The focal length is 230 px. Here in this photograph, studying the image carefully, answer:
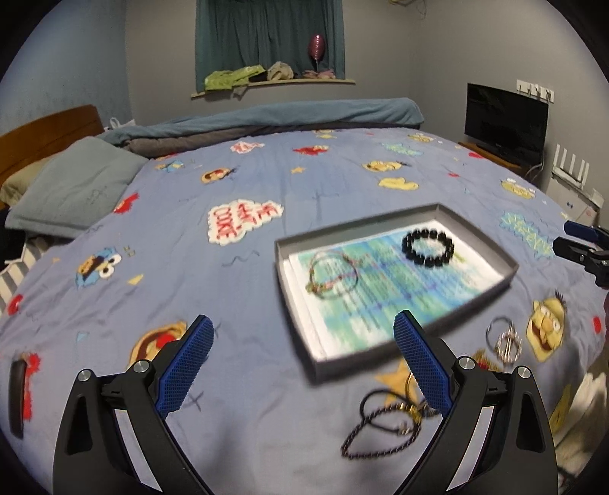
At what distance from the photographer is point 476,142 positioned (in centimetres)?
129.5

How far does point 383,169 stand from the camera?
600 mm

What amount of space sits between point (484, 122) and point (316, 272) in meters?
1.801

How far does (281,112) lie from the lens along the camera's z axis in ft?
3.417

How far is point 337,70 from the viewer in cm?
184.9

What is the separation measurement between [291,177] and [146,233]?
37.7 centimetres

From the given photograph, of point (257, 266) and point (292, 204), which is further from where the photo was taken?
point (292, 204)

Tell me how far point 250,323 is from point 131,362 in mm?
159

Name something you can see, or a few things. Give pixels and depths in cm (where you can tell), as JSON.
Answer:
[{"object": "grey pillow", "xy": [76, 183]}, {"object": "thin string bracelet", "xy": [333, 276]}, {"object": "black screen", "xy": [506, 122]}, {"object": "dark cord necklace", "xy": [381, 430]}, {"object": "black bead bracelet", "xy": [428, 248]}, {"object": "shallow grey box lid", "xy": [373, 355], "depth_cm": 18.5}]

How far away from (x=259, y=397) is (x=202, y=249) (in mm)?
262

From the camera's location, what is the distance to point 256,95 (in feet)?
6.015

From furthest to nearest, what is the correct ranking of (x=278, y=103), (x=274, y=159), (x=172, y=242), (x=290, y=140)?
(x=278, y=103) → (x=290, y=140) → (x=274, y=159) → (x=172, y=242)

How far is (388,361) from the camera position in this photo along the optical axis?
0.197 meters

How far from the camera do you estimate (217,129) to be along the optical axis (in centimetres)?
98.0

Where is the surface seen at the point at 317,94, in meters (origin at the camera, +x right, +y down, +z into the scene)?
(0.130, -1.564, 1.946)

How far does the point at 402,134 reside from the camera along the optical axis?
3.193 ft

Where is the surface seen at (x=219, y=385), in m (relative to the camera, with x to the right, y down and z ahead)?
(-0.080, 0.126, 0.185)

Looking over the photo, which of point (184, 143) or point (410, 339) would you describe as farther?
point (184, 143)
